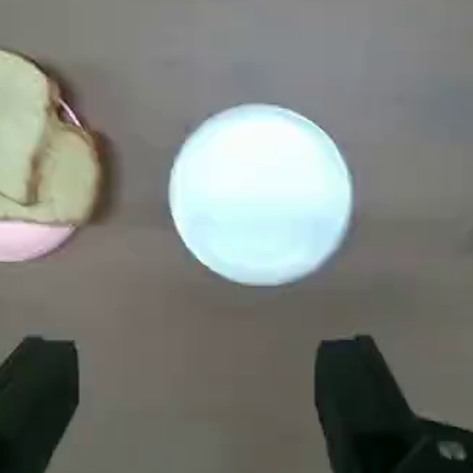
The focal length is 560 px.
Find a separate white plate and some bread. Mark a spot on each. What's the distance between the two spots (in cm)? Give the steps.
Separate white plate: pixel (262, 194), depth ≈ 57.2 cm
Bread: pixel (5, 97), depth ≈ 55.3 cm
Gap across the image ≈ 27.4 cm
Depth gap = 57.2 − 55.3 = 1.9 cm
Total distance = √(gap across the image² + depth gap²) = √(27.4² + 1.9²) = 27.5 cm
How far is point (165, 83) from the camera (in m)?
0.592
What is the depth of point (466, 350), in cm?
59.1
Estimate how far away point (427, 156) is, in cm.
57.6
